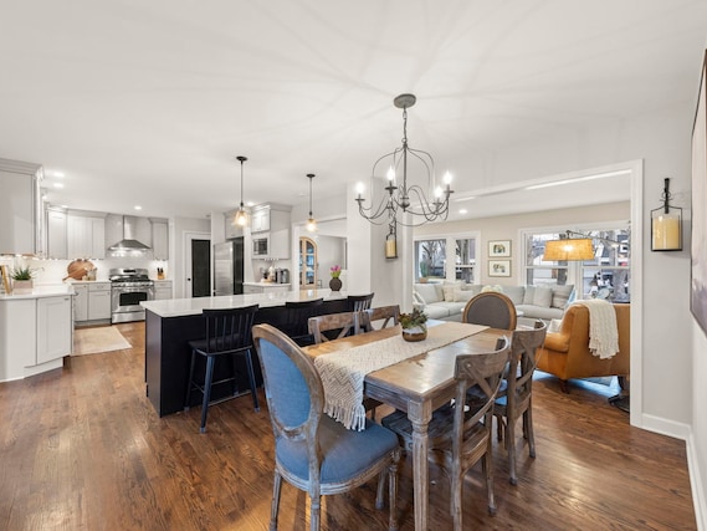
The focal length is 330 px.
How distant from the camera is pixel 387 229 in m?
4.58

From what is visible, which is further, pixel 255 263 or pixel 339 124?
pixel 255 263

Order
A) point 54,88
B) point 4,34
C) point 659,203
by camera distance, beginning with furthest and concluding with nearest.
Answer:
1. point 659,203
2. point 54,88
3. point 4,34

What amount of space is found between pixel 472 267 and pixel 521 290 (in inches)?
54.8

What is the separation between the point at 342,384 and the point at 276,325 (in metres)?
1.87

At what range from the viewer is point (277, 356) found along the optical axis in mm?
1286

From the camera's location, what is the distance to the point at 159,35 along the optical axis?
5.39 ft

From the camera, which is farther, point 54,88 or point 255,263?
point 255,263

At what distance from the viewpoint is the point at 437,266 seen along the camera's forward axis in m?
8.49

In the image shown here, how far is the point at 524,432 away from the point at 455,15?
2464 millimetres

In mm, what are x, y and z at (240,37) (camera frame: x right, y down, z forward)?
(-583, -1168, 1685)

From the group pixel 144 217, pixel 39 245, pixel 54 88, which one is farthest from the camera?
pixel 144 217

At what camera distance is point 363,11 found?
5.02 feet

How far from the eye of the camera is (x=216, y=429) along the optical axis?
2456mm

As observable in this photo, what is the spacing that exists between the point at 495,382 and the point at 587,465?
1148 millimetres

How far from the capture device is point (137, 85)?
6.82 feet

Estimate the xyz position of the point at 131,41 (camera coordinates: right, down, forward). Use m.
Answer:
(-1.15, -1.16, 1.68)

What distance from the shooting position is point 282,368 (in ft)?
4.21

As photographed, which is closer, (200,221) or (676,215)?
(676,215)

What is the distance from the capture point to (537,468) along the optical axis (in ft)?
6.78

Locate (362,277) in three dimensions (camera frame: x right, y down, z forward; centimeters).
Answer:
(11, 17, 442)

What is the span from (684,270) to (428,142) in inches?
85.4

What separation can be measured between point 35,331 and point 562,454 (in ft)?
16.5
